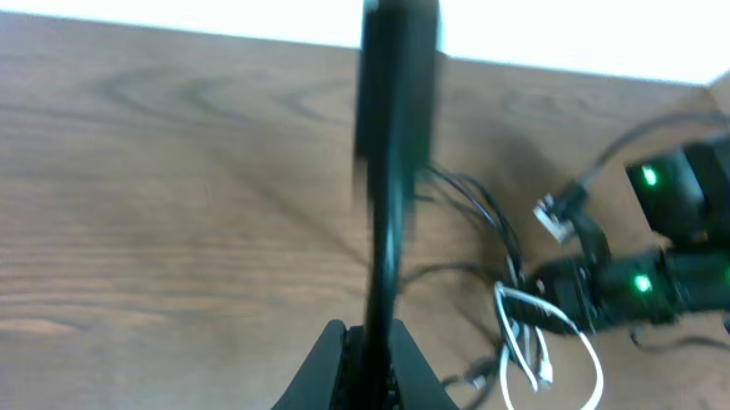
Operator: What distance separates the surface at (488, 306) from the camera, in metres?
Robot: Roughly 0.483 m.
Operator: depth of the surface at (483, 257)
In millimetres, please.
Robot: Its depth is about 508 mm.
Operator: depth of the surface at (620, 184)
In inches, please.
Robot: Somewhere near 25.3 in.
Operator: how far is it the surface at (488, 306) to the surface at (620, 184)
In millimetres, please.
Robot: I get 342 mm.
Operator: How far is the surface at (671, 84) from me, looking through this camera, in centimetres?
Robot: It's about 81.8 cm away.
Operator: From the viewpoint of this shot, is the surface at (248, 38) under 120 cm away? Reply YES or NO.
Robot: YES
